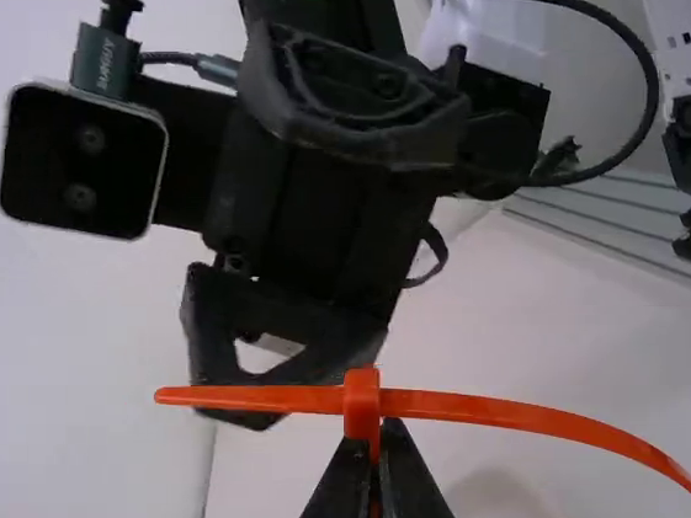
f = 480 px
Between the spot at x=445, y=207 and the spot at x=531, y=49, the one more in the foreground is the spot at x=531, y=49.
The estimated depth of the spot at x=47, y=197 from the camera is 5.9 inches.
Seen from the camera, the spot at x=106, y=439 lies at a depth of 26.6 inches.
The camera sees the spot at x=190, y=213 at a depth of 6.8 inches.
